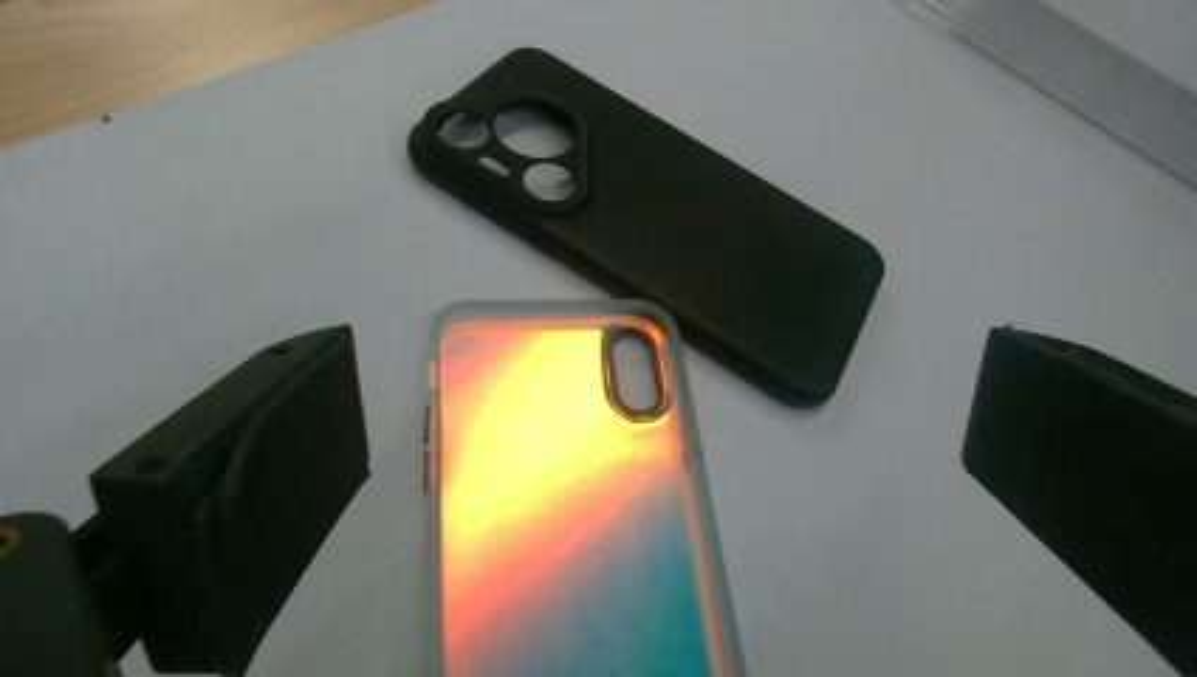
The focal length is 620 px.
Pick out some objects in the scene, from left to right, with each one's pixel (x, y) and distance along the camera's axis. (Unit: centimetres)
- iridescent phone case: [574, 531], 16.4 cm
- black phone case: [763, 283], 20.6 cm
- clear plastic strip: [1085, 74], 33.2 cm

